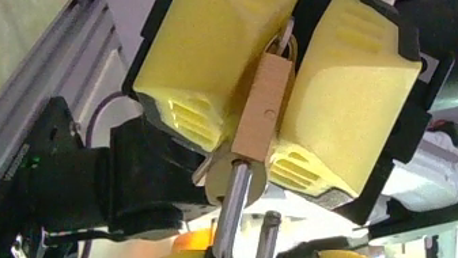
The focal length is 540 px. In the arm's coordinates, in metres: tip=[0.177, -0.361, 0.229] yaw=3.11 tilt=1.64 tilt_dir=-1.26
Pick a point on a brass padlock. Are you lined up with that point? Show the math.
Brass padlock: at (267, 97)
Spot straight below the gripper: left of the picture
Error right in the picture: about -0.024 m, after correcting for the viewing angle (in raw pixels, the point is right of the landing spot)
Error up in the picture: about 0.009 m
Picture right, in the arm's axes = (cos(yaw), sin(yaw)) = (cos(3.11), sin(3.11)) = (-1.000, 0.032)
Picture up, in the arm's axes = (-sin(yaw), cos(yaw)) = (-0.032, -1.000)
Move = error right * picture right + error up * picture up = -0.024 * (-1.000, 0.032) + 0.009 * (-0.032, -1.000) = (0.024, -0.010) m
New position = tip + move = (0.177, -0.361) + (0.024, -0.010) = (0.201, -0.371) m
Distance to move = sqrt(0.024^2 + (-0.010)^2) = 0.026 m
Lined up (within 0.02 m)? 0.026 >= 0.02, so no
